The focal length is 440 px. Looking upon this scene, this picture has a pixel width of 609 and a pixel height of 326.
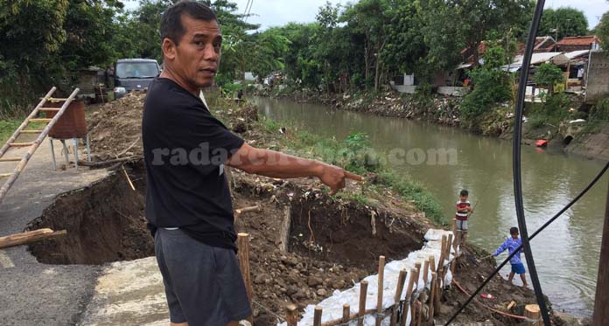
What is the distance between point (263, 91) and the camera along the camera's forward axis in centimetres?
4506

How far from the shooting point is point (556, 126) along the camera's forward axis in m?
15.9

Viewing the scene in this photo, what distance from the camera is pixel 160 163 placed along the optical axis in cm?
161

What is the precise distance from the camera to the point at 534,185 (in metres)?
11.2

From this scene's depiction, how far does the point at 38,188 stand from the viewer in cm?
530

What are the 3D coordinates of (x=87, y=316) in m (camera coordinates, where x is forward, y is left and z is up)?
(2.95, 1.47, -1.04)

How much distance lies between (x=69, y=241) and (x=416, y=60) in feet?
77.1

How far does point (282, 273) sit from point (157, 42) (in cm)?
2095

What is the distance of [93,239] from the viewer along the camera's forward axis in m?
4.82

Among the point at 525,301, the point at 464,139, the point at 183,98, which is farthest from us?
the point at 464,139

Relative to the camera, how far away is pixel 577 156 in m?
14.0

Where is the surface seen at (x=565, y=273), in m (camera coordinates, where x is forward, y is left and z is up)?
(6.73, -4.04, -1.72)

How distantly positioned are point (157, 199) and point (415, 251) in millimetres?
4512

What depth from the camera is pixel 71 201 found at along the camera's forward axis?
4996 millimetres

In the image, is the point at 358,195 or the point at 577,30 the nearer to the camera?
the point at 358,195

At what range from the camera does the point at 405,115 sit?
24.1 m

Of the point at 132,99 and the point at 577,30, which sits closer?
the point at 132,99

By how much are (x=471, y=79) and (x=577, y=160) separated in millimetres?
9373

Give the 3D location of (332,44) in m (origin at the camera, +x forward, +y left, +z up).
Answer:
(29.62, -1.87, 8.09)

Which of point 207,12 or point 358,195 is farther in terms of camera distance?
point 358,195

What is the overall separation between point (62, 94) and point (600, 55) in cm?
1855

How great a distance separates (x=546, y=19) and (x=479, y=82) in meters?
18.8

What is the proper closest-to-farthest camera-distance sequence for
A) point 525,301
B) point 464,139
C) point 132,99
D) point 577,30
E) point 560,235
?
point 525,301 < point 560,235 < point 132,99 < point 464,139 < point 577,30
